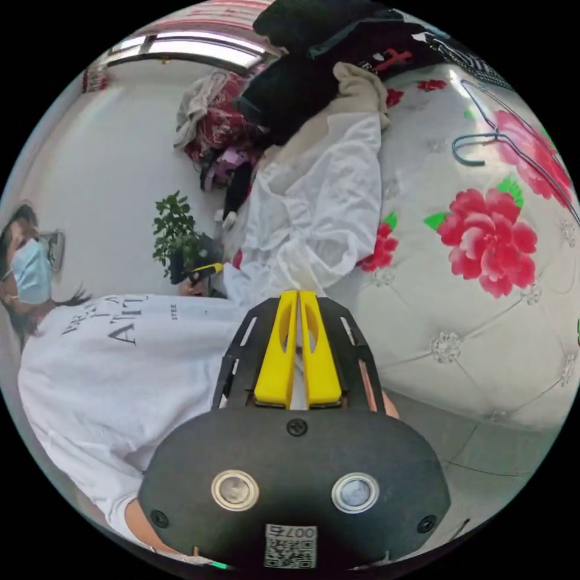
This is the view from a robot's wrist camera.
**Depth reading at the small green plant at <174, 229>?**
around 70.5 centimeters

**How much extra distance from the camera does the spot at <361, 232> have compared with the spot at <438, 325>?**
around 7.7 centimeters

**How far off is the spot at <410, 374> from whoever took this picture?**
around 14.9 centimeters

